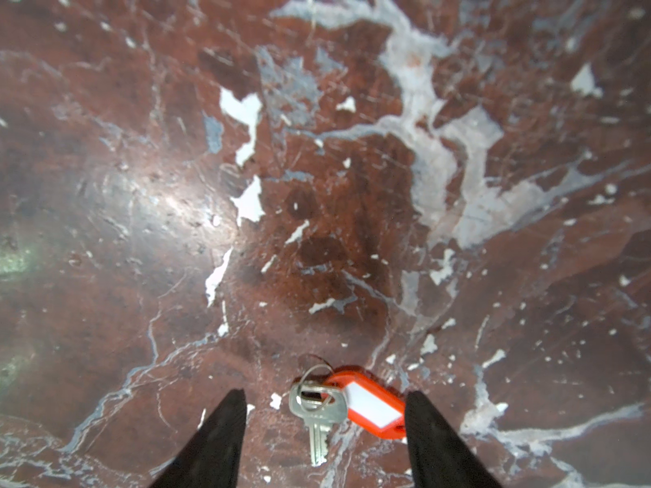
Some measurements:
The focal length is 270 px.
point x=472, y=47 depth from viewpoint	6.8cm
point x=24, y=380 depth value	11.0cm
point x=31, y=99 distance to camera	7.1cm
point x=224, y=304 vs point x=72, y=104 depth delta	2.6cm
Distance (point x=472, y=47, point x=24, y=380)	19.1cm
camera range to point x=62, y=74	6.9cm
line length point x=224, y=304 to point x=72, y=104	6.7cm
